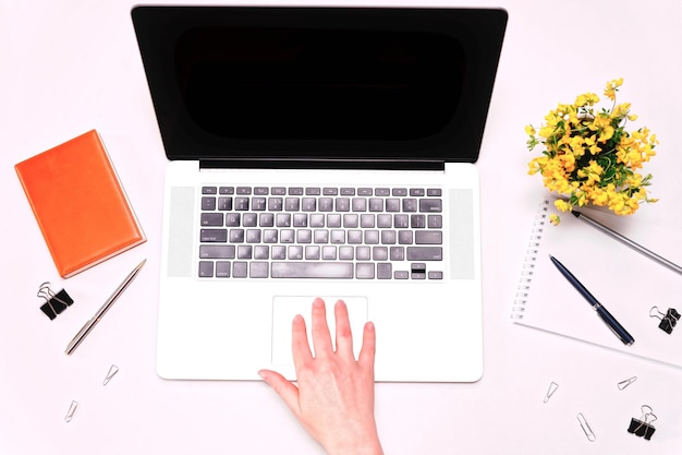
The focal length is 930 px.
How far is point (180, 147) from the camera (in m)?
1.028
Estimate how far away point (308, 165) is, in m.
1.035
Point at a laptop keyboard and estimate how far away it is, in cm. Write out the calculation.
Pixel: (320, 234)
Edge pixels: (201, 231), (442, 234)
Size in pixels = sqrt((442 - 201)**2 + (234 - 231)**2) = 241 px
Real size ~ 26.5 cm
Depth = focal length * real size / size in pixels = 930 * 26.5 / 241 = 102.3 cm
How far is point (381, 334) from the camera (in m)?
1.011
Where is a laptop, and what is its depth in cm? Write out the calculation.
Pixel: (321, 182)
Edge pixels: (292, 379), (325, 9)
Size in pixels = sqrt((325 - 292)**2 + (379 - 9)**2) = 371 px
Real size ~ 40.3 cm
Depth = focal length * real size / size in pixels = 930 * 40.3 / 371 = 101.0 cm
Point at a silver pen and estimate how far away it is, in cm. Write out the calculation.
Pixel: (102, 310)
Edge pixels: (67, 354), (145, 259)
Size in pixels = sqrt((145 - 67)**2 + (354 - 259)**2) = 123 px
Real size ~ 13.5 cm
Depth = focal length * real size / size in pixels = 930 * 13.5 / 123 = 102.1 cm
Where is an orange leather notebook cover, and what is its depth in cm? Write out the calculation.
Pixel: (80, 204)
Edge pixels: (57, 146), (102, 260)
Size in pixels = sqrt((102 - 57)**2 + (260 - 146)**2) = 123 px
Real size ~ 13.6 cm
Depth = focal length * real size / size in pixels = 930 * 13.6 / 123 = 102.8 cm
